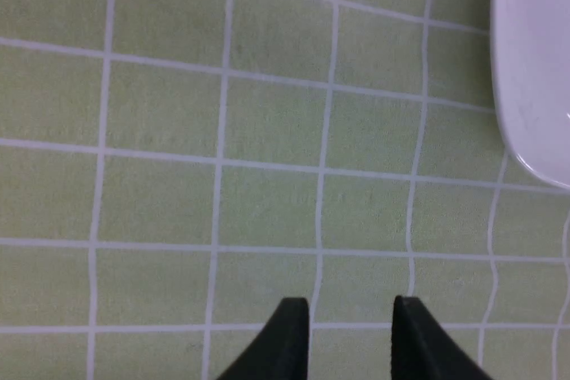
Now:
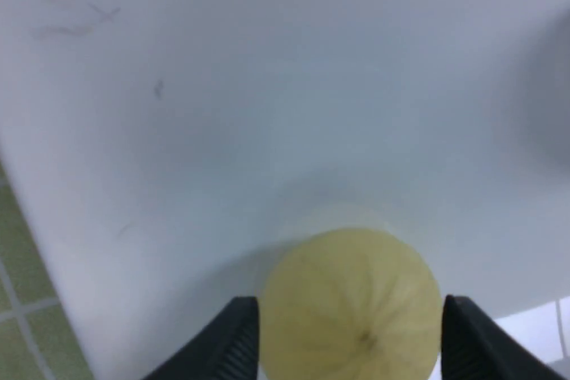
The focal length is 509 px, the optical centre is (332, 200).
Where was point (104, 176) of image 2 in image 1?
out of view
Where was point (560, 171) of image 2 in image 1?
out of view
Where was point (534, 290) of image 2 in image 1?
out of view
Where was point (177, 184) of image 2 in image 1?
out of view
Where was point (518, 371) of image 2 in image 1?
on the gripper
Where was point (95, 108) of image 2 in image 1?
out of view
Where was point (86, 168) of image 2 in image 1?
out of view
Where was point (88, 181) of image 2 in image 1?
out of view
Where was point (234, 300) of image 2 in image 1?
on the gripper
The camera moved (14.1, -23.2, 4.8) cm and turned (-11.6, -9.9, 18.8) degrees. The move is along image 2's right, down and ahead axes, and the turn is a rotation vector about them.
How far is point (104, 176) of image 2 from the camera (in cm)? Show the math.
Same point in image 1: out of view, so can't triangulate
Depth ~ 14.8 cm
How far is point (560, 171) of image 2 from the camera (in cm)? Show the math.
Same point in image 1: out of view, so can't triangulate
Depth ~ 17.9 cm
